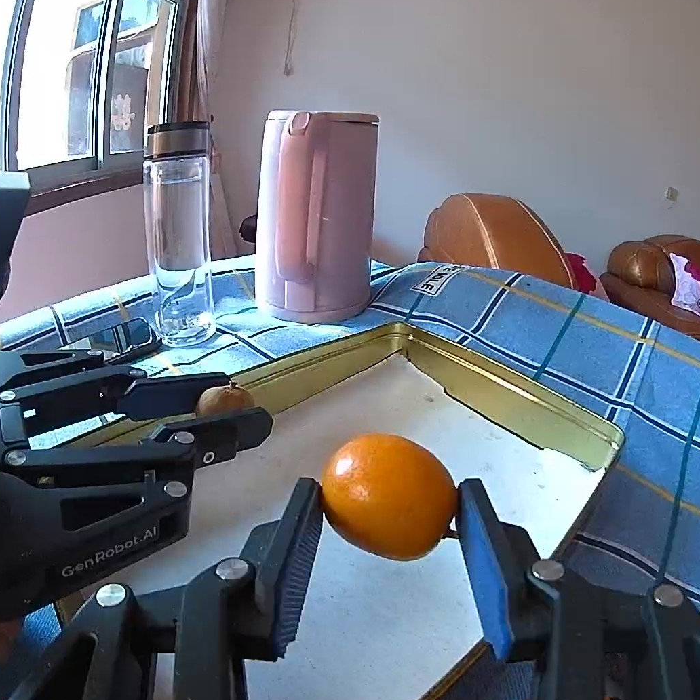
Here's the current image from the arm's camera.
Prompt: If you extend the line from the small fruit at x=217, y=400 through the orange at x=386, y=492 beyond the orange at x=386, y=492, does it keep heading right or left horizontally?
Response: right

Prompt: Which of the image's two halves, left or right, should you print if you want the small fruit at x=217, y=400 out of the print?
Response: right

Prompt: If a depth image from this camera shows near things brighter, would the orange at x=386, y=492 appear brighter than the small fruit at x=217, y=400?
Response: yes

